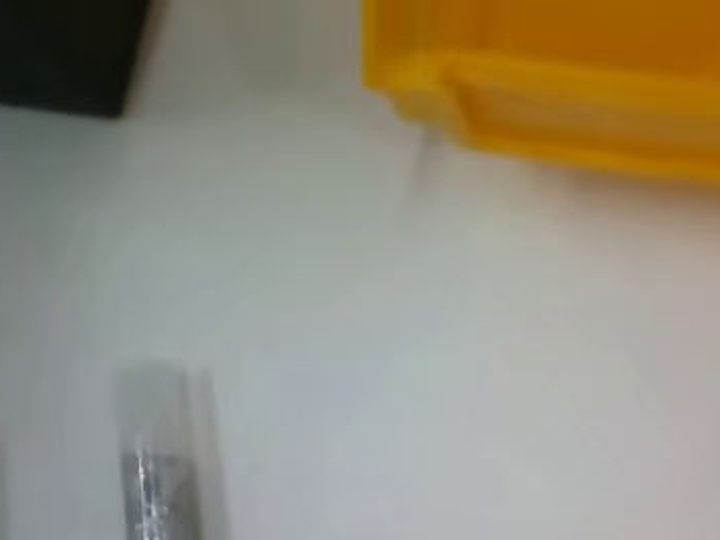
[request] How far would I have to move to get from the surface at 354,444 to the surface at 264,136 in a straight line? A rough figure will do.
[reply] Looks like 8 centimeters.
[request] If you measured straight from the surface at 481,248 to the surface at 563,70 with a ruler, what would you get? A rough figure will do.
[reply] Just about 7 centimeters.
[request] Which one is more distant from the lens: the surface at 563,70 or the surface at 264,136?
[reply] The surface at 264,136 is farther.
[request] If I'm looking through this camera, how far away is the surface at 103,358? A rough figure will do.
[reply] Somewhere near 28 centimeters.
